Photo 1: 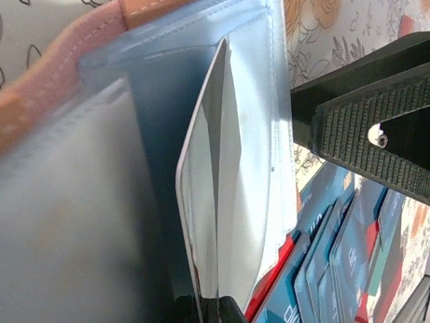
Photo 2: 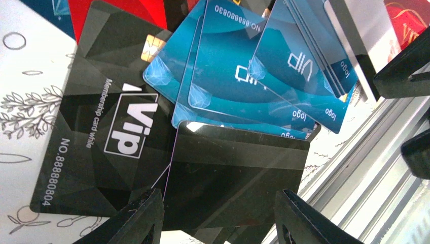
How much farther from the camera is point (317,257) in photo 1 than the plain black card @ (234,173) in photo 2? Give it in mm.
88
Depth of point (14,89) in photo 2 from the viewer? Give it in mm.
78
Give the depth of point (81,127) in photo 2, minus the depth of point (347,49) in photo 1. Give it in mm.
-108
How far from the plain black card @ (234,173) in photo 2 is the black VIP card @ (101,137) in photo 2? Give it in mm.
66
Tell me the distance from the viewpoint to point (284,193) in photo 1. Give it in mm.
146
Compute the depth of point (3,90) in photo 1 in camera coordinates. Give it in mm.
70
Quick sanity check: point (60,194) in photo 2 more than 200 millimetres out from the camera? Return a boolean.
false
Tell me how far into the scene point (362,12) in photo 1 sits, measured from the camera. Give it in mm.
202
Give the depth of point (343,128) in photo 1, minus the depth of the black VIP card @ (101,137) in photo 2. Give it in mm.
29
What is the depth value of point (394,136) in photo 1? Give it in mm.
139
